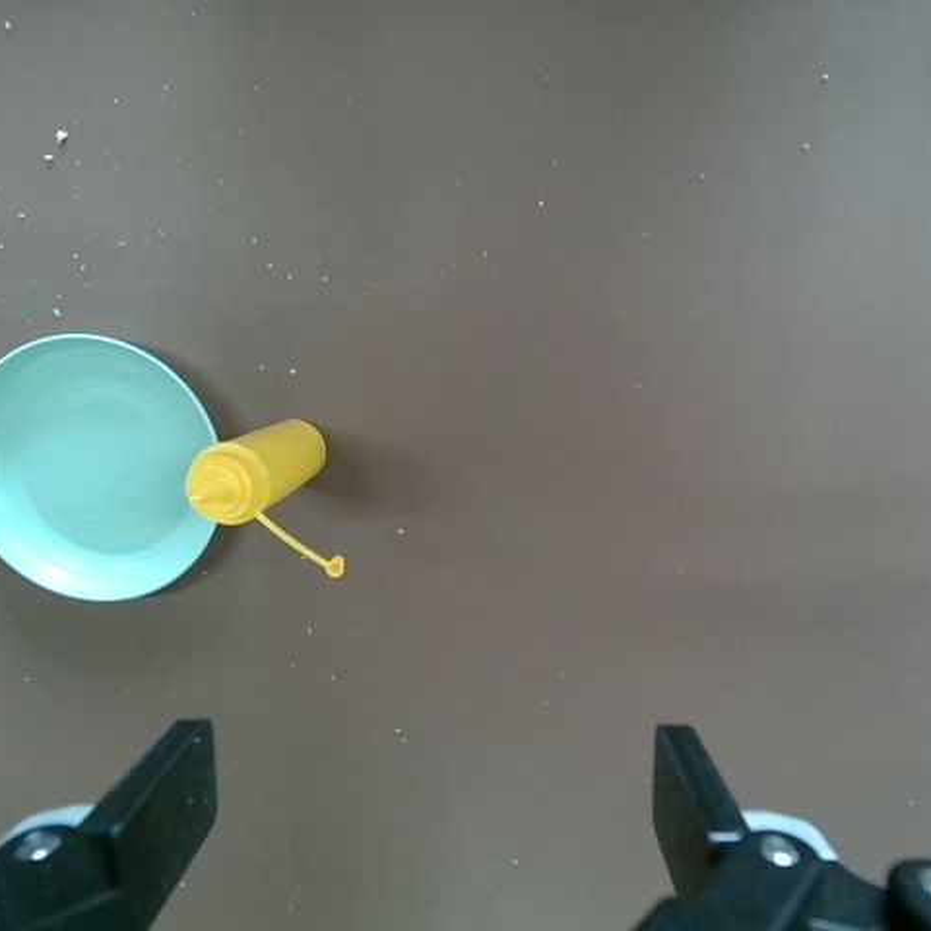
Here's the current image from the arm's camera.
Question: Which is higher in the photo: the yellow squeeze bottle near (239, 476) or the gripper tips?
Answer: In the photo, the yellow squeeze bottle near (239, 476) appears higher than the gripper tips.

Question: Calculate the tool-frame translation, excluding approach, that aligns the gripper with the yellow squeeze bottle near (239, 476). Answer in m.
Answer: Move the gripper 0.126 m to the left and 0.027 m up.

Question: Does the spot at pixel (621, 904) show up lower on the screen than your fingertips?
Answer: Yes.

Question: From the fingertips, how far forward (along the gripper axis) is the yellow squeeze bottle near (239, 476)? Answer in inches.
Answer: I'd say 10.0 in.

